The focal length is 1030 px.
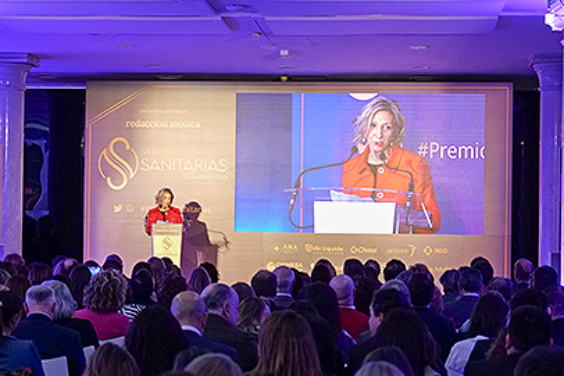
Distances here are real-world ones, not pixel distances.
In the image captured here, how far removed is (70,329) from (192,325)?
0.71 metres

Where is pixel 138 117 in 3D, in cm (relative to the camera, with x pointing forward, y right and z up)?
(1708, -238, 118)

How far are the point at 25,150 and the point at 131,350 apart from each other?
14.1 m

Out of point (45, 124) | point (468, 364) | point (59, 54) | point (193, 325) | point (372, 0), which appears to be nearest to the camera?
point (468, 364)

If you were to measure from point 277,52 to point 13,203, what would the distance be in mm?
4796

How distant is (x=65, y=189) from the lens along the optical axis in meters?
18.1

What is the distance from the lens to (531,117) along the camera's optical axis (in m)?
17.6

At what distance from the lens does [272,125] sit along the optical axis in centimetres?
1699

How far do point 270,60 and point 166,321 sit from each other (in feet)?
36.6

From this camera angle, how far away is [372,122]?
664 inches

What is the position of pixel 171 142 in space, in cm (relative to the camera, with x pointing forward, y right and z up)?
(1699, -182, 76)

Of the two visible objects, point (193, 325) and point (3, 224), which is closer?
point (193, 325)

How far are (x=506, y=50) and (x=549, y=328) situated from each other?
412 inches

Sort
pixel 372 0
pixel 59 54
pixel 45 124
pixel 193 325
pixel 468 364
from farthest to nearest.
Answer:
pixel 45 124, pixel 59 54, pixel 372 0, pixel 193 325, pixel 468 364

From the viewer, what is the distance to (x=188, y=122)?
17030 millimetres

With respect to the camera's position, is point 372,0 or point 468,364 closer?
point 468,364

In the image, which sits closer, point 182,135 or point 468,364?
point 468,364

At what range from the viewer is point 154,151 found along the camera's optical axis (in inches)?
669

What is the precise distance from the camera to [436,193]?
1668 centimetres

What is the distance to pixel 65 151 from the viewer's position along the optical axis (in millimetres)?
18034

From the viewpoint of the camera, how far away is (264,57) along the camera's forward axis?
15312mm

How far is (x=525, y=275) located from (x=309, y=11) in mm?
3622

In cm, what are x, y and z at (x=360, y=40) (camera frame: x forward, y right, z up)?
(1381, 104, 195)
